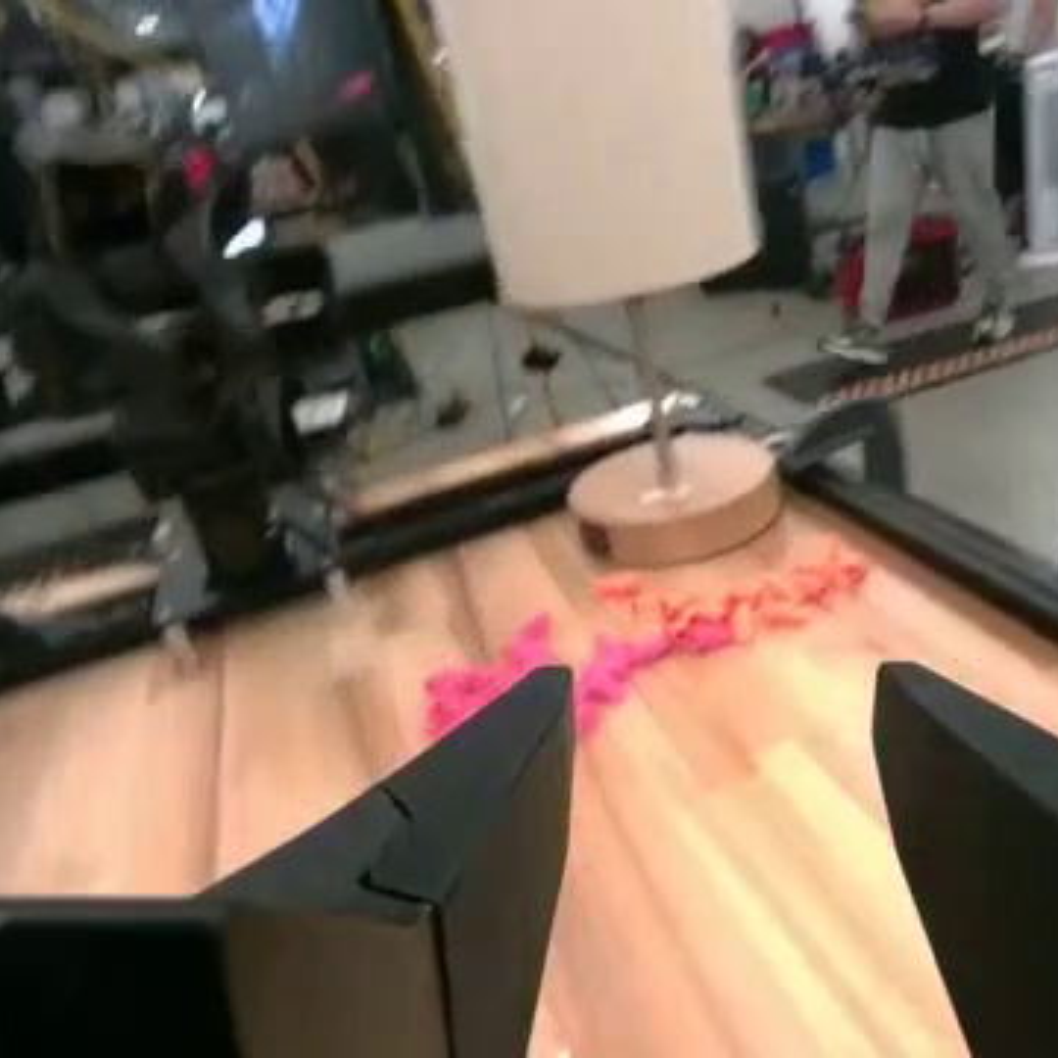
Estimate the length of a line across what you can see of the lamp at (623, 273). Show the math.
Actual span ≈ 13.9 cm
Endpoints: (502, 289), (741, 259)
Span in pixels = √((741 − 502)² + (289 − 259)²) = 241 px
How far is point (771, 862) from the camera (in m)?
0.36
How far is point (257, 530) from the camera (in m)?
0.63
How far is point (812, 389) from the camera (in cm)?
333.8
